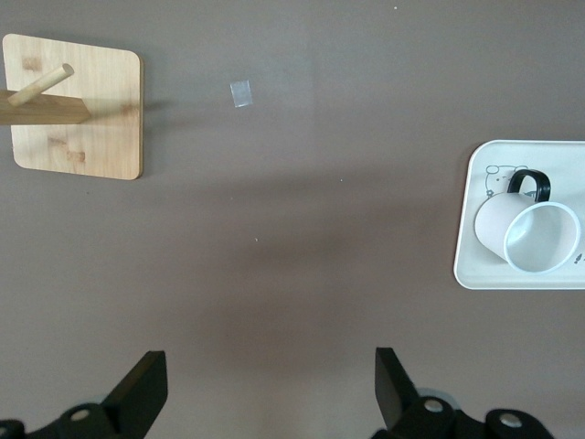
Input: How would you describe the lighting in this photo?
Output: The lighting is soft and somewhat dim, with blurry shadows across the middle.
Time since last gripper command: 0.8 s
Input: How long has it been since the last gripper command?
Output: 0.8 s
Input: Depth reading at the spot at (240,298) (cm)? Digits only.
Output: 53
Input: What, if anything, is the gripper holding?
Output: Nothing
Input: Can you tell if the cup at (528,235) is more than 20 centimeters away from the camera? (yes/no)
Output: Yes.
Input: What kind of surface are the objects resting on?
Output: A plain, smooth grey-brown surface
